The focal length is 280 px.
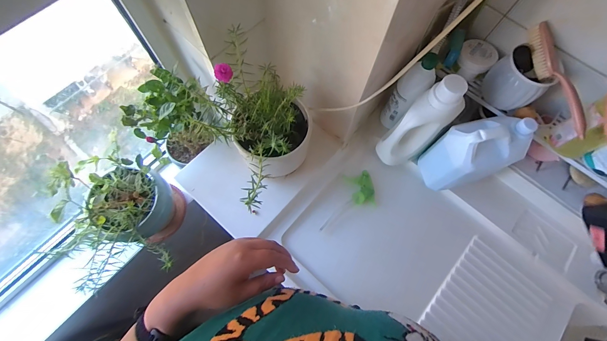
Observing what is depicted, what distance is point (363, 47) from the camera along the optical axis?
0.432 meters

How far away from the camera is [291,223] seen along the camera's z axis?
2.153 feet

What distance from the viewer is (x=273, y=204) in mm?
654

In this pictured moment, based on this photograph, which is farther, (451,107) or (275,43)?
(275,43)

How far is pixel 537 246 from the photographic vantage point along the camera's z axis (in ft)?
2.184

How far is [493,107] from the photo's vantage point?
0.615 metres

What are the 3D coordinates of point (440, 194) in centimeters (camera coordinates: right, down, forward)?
(34.7, 6.2, 69.9)

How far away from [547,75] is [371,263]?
519 millimetres

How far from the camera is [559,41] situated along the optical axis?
1.747 ft

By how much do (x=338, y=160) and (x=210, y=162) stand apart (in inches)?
12.57

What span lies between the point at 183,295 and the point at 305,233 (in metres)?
0.348

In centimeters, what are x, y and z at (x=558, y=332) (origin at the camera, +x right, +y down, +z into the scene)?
(57.3, 36.4, 62.1)

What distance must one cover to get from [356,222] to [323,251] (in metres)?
0.108

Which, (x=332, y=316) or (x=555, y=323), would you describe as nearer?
(x=332, y=316)

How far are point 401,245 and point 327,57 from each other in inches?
17.97

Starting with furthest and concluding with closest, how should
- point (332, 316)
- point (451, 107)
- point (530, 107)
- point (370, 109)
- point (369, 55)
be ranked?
1. point (370, 109)
2. point (530, 107)
3. point (451, 107)
4. point (369, 55)
5. point (332, 316)

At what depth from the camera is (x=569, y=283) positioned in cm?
64.2

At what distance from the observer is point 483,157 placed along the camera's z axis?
21.99 inches

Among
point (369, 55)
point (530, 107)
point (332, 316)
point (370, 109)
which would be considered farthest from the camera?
point (370, 109)

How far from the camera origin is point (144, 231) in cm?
65.3

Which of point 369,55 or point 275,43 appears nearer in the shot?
point 369,55

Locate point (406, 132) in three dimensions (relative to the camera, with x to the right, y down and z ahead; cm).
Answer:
(21.7, -8.0, 58.6)

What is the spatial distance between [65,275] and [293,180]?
0.693 m
